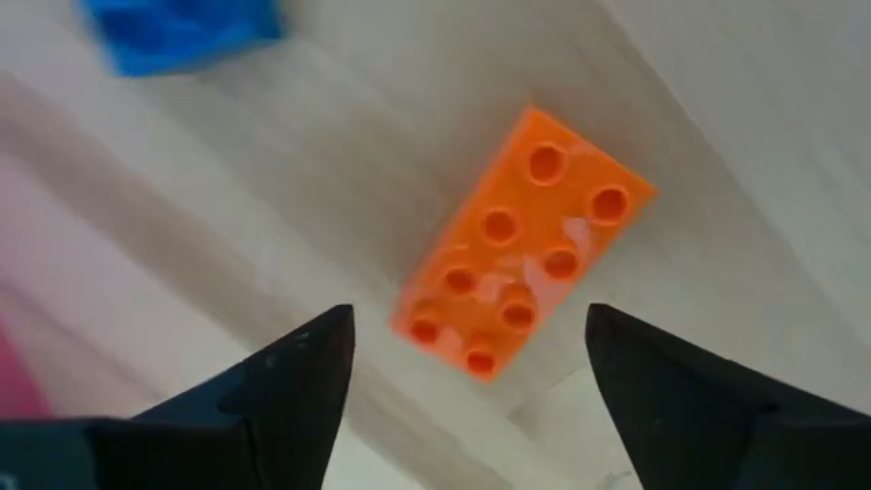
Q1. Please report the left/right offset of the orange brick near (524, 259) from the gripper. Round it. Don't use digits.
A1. right: one centimetre

